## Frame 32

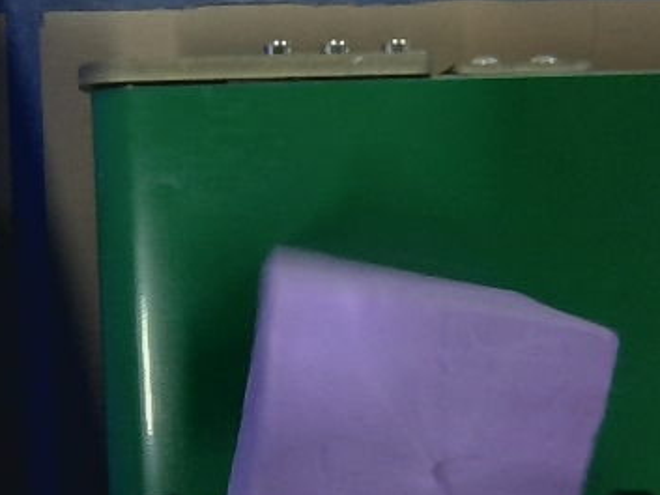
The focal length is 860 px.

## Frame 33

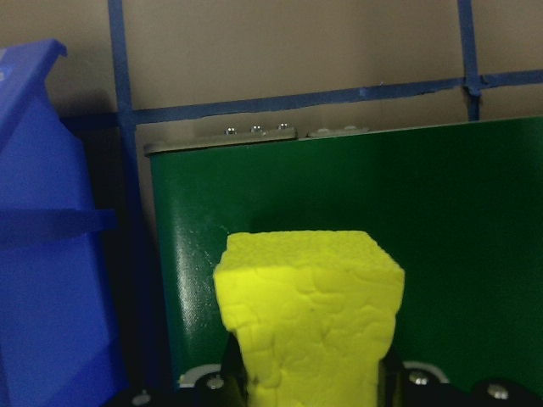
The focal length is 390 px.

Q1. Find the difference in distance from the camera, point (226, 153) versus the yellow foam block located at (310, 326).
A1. Estimated 6.6 centimeters.

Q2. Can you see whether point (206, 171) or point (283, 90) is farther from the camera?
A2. My answer is point (283, 90).

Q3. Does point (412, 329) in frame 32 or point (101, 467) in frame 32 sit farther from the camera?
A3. Point (101, 467) in frame 32 is deeper.

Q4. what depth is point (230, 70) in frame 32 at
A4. I'd estimate 18.7 centimeters.

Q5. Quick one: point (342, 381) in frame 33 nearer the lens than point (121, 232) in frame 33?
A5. Yes.

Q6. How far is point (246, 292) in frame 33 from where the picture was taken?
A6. Maybe 12.9 centimeters.

